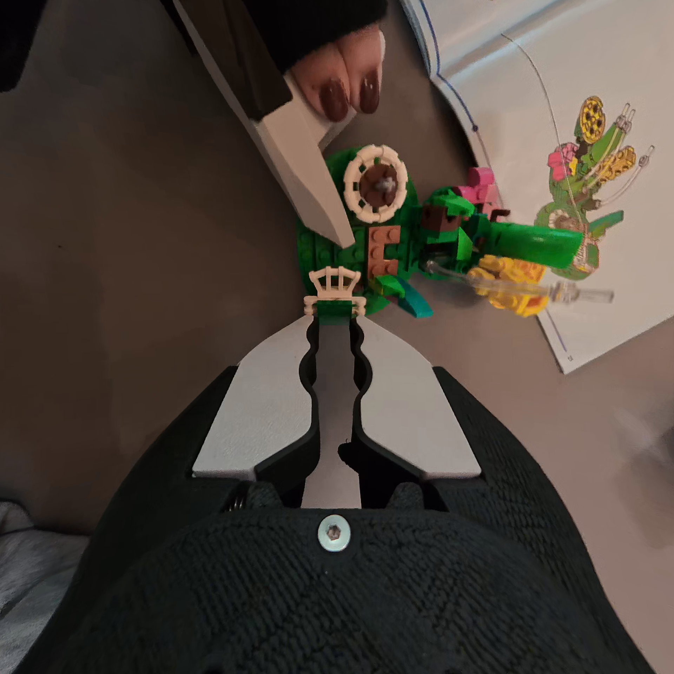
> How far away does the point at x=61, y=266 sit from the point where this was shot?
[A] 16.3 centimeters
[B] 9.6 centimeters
[A]
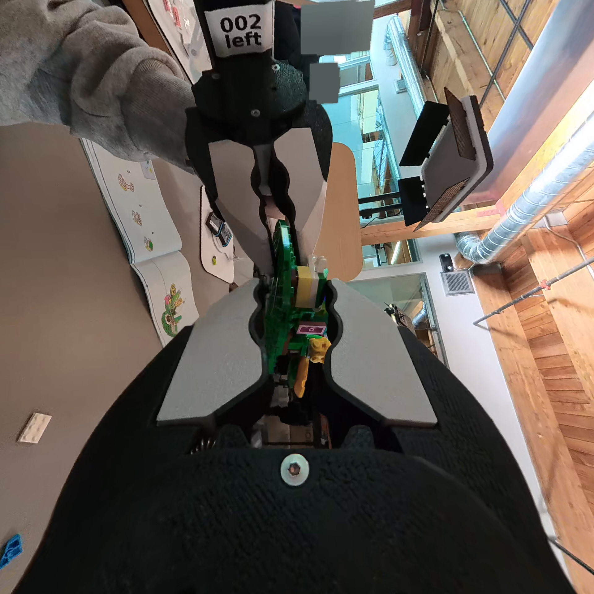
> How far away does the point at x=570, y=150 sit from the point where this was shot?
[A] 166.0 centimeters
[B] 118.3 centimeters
[A]
